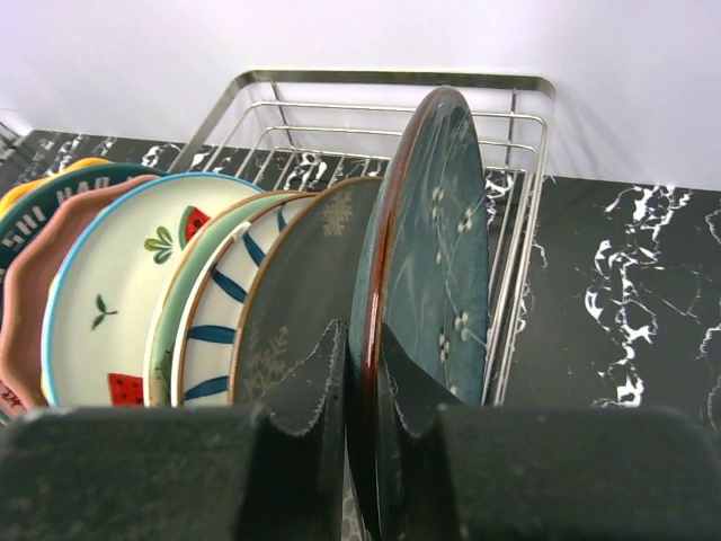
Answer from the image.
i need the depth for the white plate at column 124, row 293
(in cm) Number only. 25.0
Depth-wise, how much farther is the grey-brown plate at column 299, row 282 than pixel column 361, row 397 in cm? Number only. 9.8
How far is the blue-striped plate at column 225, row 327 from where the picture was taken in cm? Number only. 21.7
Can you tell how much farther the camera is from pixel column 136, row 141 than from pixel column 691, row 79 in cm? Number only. 30.3
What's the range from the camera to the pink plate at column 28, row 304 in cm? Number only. 24.2
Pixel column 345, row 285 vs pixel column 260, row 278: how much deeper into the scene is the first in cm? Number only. 5.0
